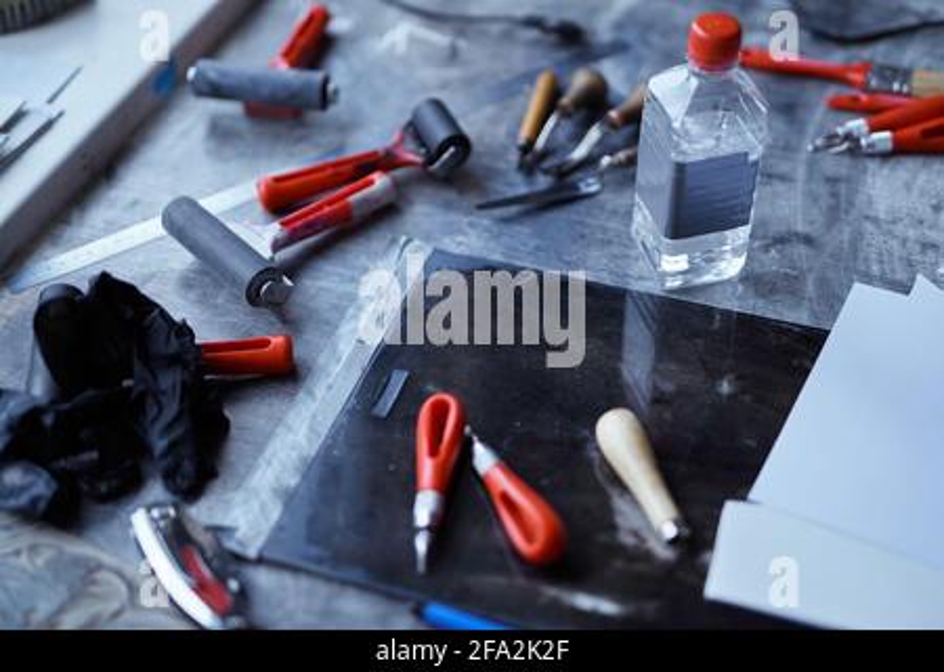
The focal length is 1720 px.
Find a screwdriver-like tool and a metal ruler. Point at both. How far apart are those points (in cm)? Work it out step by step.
Screwdriver-like tool: pixel (435, 467), depth ≈ 108.6 cm
Metal ruler: pixel (118, 242), depth ≈ 127.6 cm
Offset across the image ≈ 28.3 cm
Depth offset = 127.6 − 108.6 = 19.0 cm
Total distance = √(offset across the image² + depth offset²) = √(28.3² + 19.0²) = 34.1 cm
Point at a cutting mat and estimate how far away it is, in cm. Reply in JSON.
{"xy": [556, 454], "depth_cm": 111.7}
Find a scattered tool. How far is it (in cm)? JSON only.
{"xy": [395, 156], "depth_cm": 133.4}
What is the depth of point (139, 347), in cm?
115.5
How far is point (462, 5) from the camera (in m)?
1.52
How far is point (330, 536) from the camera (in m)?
1.08
